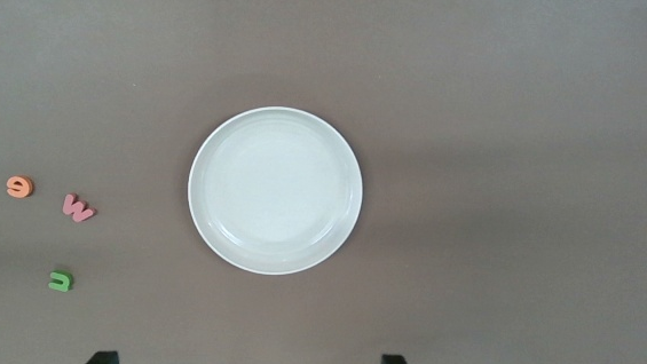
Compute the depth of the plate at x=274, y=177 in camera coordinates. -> Approx. 52.0cm
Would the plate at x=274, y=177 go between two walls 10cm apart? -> Nope
